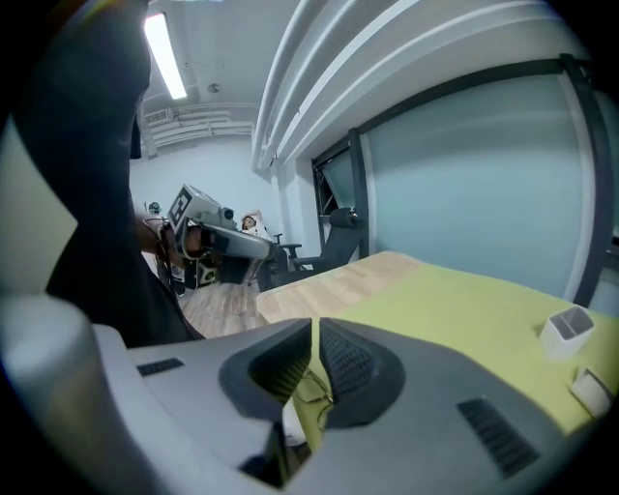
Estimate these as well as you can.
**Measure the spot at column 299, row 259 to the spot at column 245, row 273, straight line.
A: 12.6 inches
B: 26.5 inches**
B: 26.5 inches

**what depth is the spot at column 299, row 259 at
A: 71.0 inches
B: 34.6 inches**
B: 34.6 inches

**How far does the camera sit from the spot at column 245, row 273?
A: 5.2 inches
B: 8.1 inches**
B: 8.1 inches

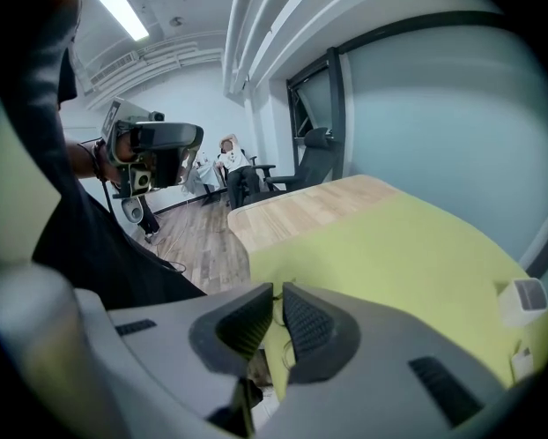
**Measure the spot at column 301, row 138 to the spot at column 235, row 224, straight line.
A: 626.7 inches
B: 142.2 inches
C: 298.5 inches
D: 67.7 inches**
D: 67.7 inches

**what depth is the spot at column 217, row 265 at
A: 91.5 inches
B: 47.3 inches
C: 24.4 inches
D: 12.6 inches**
B: 47.3 inches

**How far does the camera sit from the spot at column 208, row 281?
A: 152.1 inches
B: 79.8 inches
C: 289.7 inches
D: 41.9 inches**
D: 41.9 inches

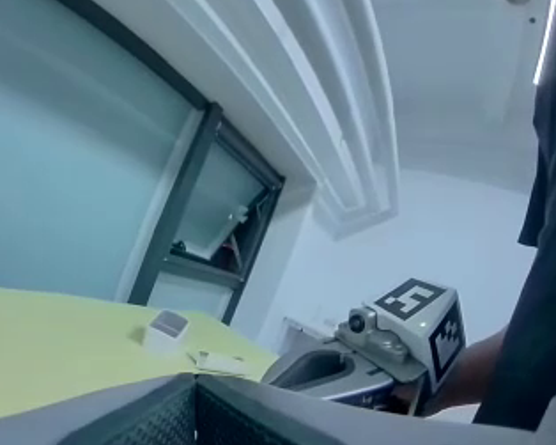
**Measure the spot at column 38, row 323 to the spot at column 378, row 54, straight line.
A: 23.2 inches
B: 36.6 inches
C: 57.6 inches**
C: 57.6 inches

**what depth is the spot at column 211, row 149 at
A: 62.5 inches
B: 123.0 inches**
A: 62.5 inches

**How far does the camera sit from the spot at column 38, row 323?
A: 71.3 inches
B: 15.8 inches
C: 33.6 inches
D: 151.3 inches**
B: 15.8 inches

